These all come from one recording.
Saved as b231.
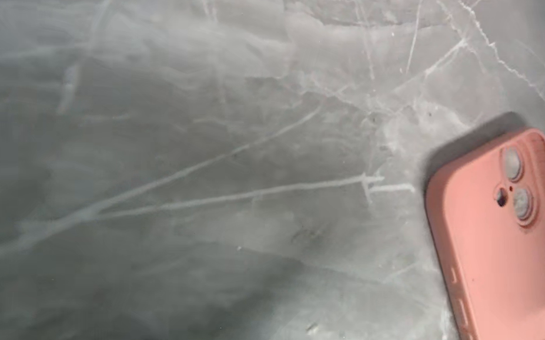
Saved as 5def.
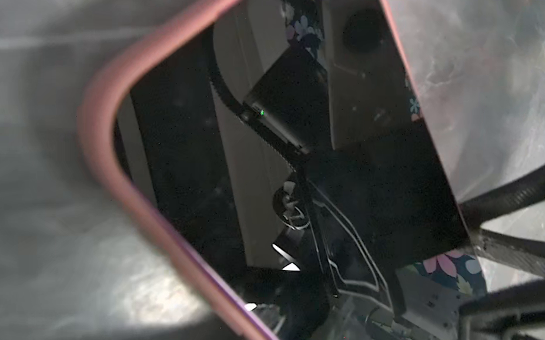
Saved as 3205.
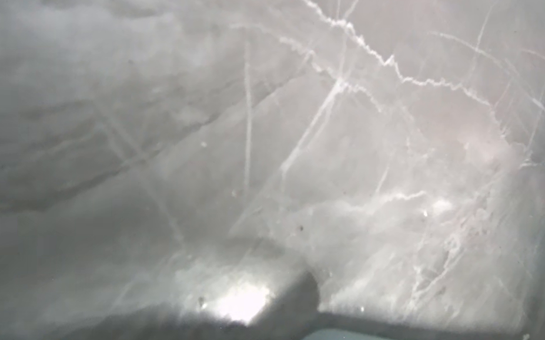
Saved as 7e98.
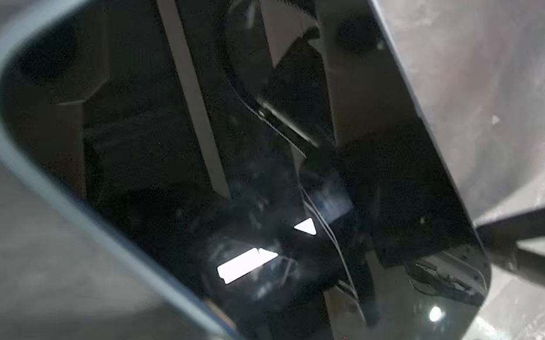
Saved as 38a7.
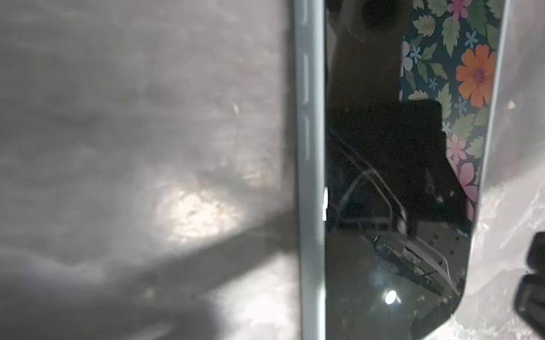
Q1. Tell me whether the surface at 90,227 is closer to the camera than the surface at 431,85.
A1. yes

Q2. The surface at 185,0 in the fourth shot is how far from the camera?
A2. 0.077 meters

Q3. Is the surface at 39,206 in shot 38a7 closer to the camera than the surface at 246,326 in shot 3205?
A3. yes

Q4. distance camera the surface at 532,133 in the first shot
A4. 0.163 meters

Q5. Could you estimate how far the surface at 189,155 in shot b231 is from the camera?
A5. 0.112 meters

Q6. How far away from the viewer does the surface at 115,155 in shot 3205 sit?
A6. 0.084 meters

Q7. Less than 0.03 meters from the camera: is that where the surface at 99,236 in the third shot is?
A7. no

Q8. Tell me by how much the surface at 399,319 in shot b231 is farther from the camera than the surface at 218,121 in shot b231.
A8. 0.023 meters

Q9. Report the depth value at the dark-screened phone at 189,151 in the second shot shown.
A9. 0.081 meters

